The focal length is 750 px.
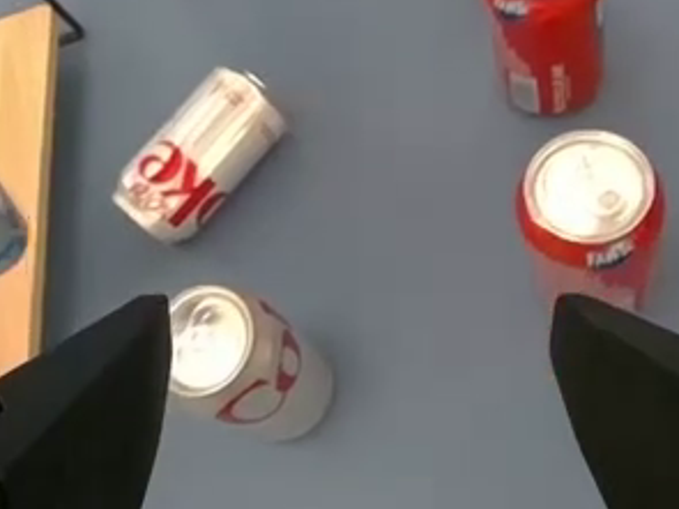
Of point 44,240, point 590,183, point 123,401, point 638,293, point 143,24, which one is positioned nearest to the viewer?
point 123,401

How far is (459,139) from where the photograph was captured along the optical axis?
19.07 inches

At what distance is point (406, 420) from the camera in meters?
0.430

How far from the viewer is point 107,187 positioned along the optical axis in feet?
1.806

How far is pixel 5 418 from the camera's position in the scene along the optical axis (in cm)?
6.7

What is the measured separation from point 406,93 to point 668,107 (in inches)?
6.41

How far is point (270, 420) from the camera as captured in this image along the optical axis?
0.393m

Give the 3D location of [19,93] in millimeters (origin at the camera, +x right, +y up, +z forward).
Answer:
(-251, 126, 560)

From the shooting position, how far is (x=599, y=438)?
97 millimetres

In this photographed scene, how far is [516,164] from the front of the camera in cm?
46.7

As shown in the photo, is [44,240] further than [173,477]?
Yes

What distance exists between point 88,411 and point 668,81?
46.2 cm

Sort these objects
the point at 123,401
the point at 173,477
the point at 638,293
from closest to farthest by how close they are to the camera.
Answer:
the point at 123,401, the point at 638,293, the point at 173,477

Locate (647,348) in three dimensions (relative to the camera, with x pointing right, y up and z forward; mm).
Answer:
(35, -10, 87)

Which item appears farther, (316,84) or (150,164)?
(316,84)

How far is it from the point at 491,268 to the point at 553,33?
0.138 m

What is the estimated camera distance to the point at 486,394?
424 millimetres

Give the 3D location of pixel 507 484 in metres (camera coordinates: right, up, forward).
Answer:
(0.087, -0.119, 0.405)

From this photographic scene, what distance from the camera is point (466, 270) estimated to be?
17.80 inches

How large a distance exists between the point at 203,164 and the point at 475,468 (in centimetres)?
24.1

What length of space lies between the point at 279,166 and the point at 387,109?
0.276 feet

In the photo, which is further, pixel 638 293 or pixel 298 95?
pixel 298 95

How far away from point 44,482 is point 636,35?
0.489m
